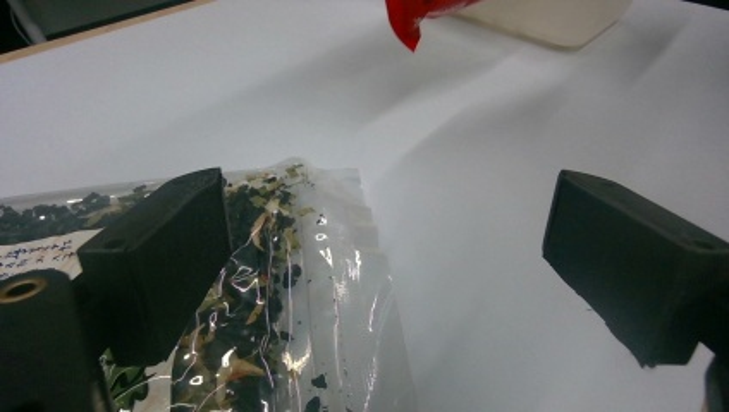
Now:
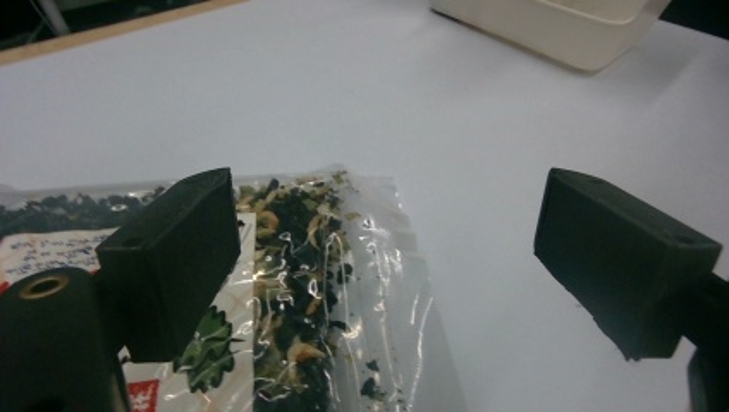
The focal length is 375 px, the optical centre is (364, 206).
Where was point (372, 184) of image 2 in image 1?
[333, 177]
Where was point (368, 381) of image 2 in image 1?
[312, 402]
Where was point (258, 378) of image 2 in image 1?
[178, 404]
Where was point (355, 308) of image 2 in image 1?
[302, 315]
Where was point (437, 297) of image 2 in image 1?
[402, 298]
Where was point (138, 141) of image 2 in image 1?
[80, 146]
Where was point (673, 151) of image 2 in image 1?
[663, 125]
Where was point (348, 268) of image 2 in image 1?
[296, 270]
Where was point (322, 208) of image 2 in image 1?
[271, 205]
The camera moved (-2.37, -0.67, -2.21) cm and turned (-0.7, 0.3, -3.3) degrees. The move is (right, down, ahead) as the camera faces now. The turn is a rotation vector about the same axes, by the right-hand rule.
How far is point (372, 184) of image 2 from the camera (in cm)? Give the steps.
In image 1: (333, 177)
Lens distortion: small
Without the rotation = (333, 177) rotated by (0.7, -0.3, 3.3) degrees = (333, 171)
Shift in x = 333 - 372 = -39 px
Pixels from centre = 333 - 364 = -31 px
Depth = (focal length * move right - pixels from centre * move ahead) / shift = (375 * (-2.37) - (-31) * (-2.21)) / (-39) = (-888.75 - 68.51) / (-39) = -957.26 / (-39) = 24.5 cm
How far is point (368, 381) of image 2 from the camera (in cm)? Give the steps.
In image 1: (312, 402)
Lens distortion: small
Without the rotation = (312, 402) rotated by (0.7, -0.3, 3.3) degrees = (299, 393)
Shift in x = 299 - 368 = -69 px
Pixels from centre = 299 - 364 = -65 px
Depth = (focal length * move right - pixels from centre * move ahead) / shift = (375 * (-2.37) - (-65) * (-2.21)) / (-69) = (-888.75 - 143.65) / (-69) = -1032.4 / (-69) = 15.0 cm
